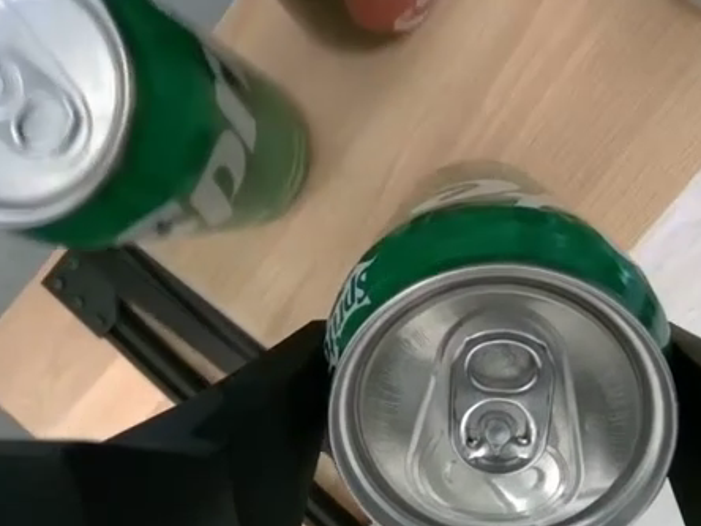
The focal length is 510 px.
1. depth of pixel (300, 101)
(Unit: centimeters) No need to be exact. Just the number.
22
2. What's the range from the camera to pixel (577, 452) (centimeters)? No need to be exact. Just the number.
8
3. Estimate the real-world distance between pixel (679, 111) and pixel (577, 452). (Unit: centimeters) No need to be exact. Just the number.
17
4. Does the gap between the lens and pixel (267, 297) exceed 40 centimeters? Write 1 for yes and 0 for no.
0
